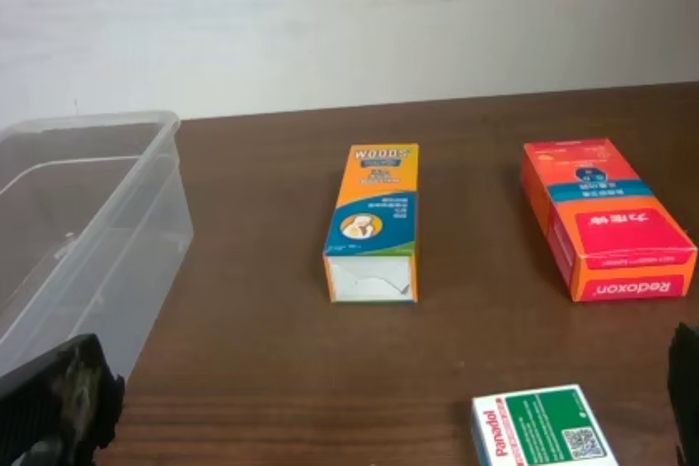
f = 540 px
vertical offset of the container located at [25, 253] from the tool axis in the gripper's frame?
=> The up/down offset of the container located at [25, 253] from the tool axis, in the gripper's own frame, is 15.3 centimetres down.
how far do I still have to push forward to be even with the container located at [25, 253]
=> That'd be 26.2 centimetres.
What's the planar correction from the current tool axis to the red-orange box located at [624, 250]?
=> Go 14.9 centimetres to the right and 10.3 centimetres down.
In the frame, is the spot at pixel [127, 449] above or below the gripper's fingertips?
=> In the frame, the spot at pixel [127, 449] is below the gripper's fingertips.
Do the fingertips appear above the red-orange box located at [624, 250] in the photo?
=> No.
